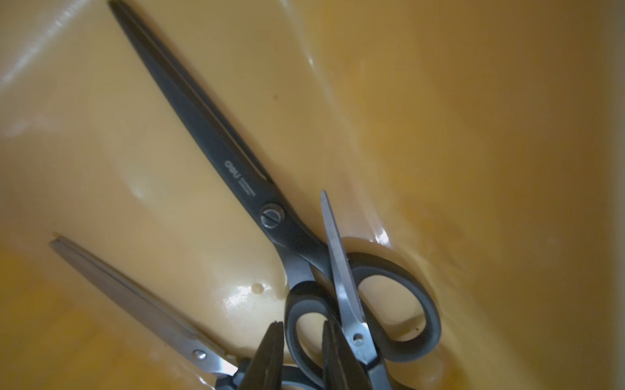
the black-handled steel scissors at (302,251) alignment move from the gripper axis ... left by 0.2 cm / up by 3.2 cm
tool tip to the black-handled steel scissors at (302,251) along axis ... 0.8 cm
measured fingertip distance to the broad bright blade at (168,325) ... 7.3 cm
